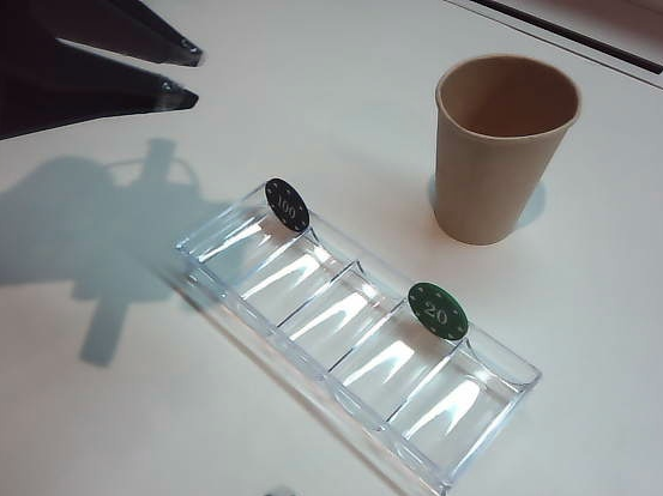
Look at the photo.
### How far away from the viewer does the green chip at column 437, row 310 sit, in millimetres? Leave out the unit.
296

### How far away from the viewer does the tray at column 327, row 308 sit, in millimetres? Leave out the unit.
327

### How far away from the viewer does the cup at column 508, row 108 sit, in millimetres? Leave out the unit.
321

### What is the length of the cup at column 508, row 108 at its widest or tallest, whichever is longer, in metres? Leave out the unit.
0.105

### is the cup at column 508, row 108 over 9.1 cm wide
no

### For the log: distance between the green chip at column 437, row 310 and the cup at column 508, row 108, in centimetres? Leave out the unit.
12.9

